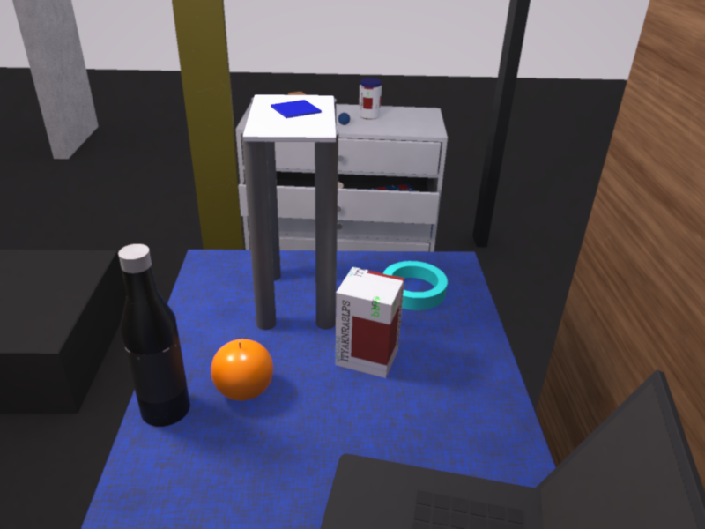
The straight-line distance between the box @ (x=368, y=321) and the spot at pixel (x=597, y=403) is 50.7 cm.
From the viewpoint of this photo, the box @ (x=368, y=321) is 76.1 cm away.
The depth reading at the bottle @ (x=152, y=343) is 65.3 cm.
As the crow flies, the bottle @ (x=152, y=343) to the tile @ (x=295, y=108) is 35.3 cm.
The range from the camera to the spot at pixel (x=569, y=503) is 57.5 cm.
